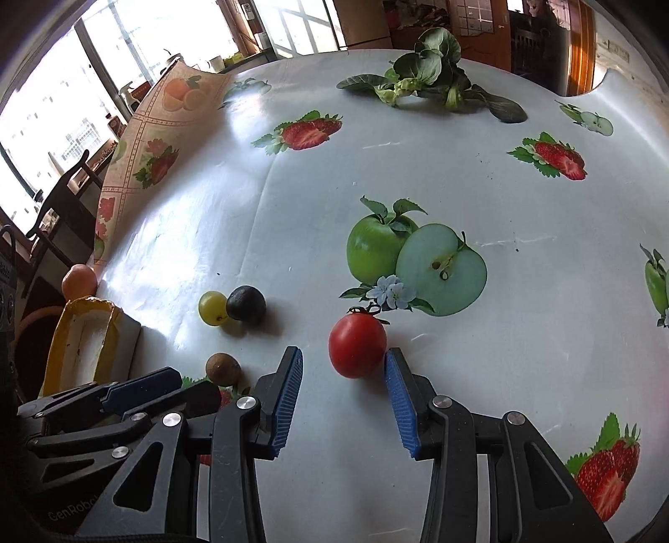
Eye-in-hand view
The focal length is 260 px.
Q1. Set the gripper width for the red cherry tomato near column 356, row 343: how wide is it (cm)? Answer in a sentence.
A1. From the image, the width of the red cherry tomato near column 356, row 343 is estimated at 2.9 centimeters.

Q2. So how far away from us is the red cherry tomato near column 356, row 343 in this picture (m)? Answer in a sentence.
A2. The red cherry tomato near column 356, row 343 is at a depth of 0.121 meters.

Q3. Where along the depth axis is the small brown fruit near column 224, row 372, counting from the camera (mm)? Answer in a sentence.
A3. From where the picture was taken, the small brown fruit near column 224, row 372 is about 137 millimeters away.

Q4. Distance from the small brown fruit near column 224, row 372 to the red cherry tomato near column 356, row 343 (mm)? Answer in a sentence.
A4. The estimated distance from the small brown fruit near column 224, row 372 to the red cherry tomato near column 356, row 343 is 83 millimeters.

